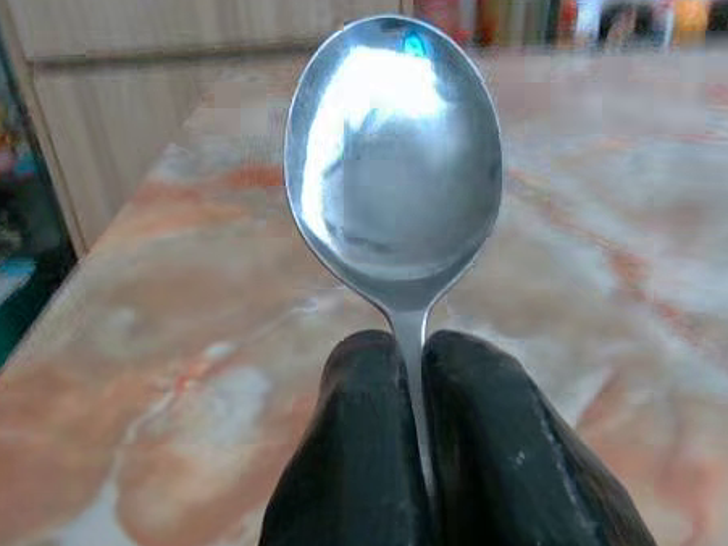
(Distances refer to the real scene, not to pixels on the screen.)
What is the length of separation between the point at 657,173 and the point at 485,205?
400 millimetres

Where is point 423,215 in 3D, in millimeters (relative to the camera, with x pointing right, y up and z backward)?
(11, 10, -122)

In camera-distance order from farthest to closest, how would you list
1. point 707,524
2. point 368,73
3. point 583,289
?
1. point 583,289
2. point 707,524
3. point 368,73

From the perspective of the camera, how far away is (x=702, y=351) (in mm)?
294

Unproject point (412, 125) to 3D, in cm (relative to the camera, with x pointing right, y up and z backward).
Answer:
(0.9, 2.8, -12.5)

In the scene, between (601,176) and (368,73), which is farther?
(601,176)

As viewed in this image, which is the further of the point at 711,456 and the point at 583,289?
the point at 583,289

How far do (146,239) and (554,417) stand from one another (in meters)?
0.376

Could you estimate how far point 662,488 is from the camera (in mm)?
227

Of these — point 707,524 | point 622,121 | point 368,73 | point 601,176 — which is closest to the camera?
point 368,73

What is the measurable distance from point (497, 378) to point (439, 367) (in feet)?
0.035

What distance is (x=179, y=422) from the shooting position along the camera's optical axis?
0.869ft

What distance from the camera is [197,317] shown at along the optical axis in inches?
13.08

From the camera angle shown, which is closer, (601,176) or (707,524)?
(707,524)

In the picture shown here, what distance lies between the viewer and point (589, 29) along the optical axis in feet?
4.523

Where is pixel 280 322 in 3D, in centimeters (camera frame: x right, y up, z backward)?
(-4.2, -2.6, -32.6)

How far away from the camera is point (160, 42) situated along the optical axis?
945mm

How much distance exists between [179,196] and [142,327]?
0.549 feet

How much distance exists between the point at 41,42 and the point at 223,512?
3.057ft

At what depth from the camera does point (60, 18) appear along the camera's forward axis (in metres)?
0.928

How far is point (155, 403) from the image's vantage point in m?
0.275

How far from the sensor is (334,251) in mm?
120

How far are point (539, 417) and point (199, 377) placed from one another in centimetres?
24.0
